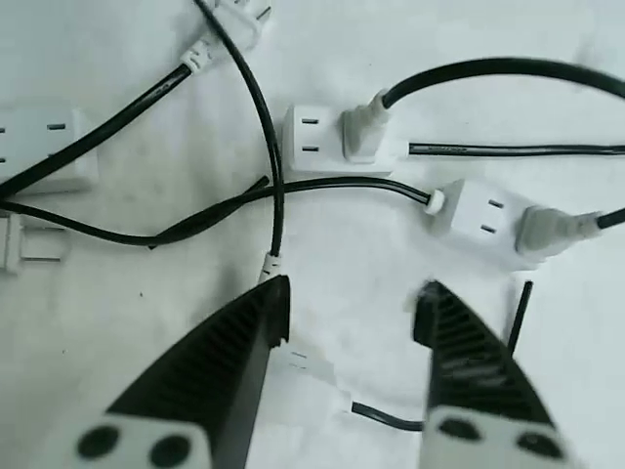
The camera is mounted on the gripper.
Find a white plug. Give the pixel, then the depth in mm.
(363, 125), 163 millimetres
